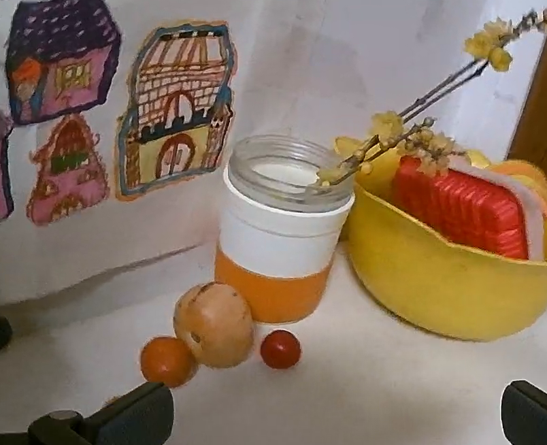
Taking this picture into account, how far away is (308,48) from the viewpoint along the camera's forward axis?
33.9cm

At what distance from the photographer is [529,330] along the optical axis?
1.243 feet

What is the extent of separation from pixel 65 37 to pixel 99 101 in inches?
1.69

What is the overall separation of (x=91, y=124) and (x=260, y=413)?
183mm

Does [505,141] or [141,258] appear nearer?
[141,258]

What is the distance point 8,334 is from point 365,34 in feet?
1.059

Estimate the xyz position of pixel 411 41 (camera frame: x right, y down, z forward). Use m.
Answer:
(0.112, -0.155, 0.402)

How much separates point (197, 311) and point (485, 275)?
0.172m

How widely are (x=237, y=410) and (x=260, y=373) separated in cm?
3.5

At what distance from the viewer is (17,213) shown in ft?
0.809

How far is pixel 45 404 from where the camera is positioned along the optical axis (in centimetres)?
25.0

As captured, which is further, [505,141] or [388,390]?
[505,141]

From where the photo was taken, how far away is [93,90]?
0.248m

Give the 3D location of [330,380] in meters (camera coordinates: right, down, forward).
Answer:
(0.034, 0.098, 0.306)

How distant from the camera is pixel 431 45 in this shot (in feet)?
1.381

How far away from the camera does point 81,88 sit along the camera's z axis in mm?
243

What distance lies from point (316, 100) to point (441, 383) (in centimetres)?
22.0

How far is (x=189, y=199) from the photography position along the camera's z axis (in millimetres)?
333

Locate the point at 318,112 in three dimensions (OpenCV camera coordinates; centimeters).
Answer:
(3.2, -8.2, 37.5)

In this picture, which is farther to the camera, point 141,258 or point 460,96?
point 460,96

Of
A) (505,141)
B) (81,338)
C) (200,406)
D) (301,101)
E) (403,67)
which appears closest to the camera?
(200,406)

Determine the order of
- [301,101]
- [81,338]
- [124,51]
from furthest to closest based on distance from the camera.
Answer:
[301,101] → [81,338] → [124,51]

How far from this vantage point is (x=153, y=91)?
0.909ft
